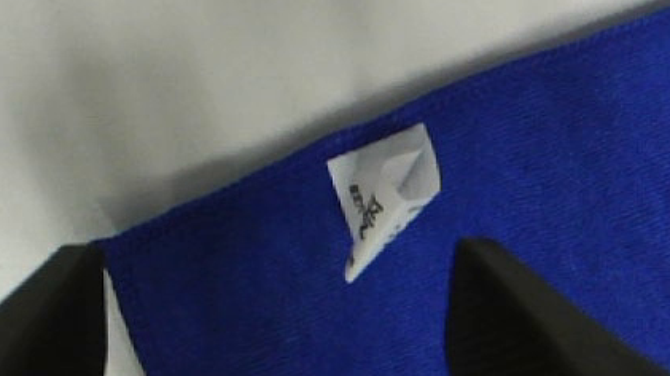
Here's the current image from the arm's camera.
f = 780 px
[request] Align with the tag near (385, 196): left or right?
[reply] Right
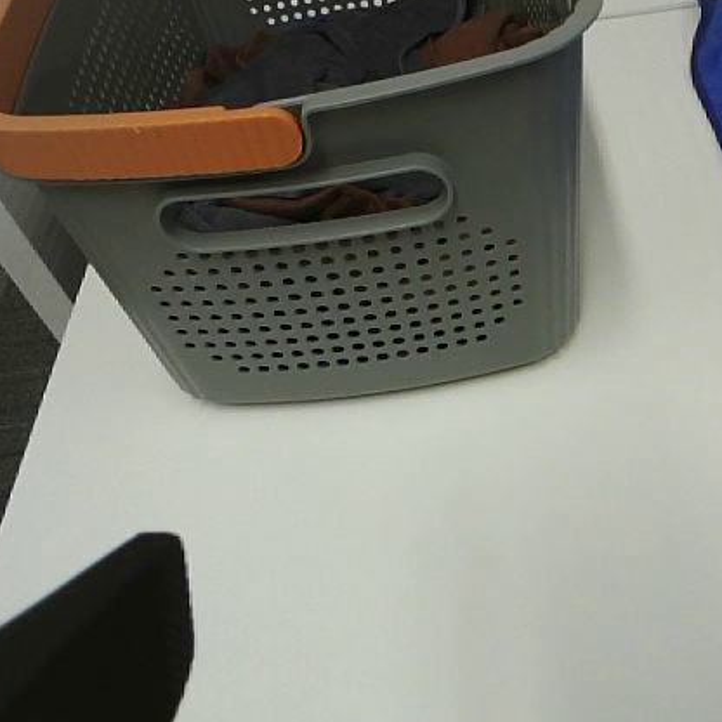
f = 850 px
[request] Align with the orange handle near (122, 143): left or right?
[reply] Left
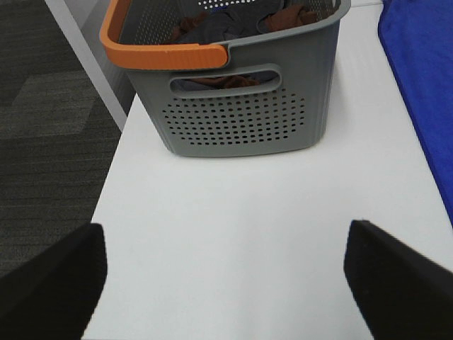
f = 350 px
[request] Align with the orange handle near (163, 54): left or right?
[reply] Left
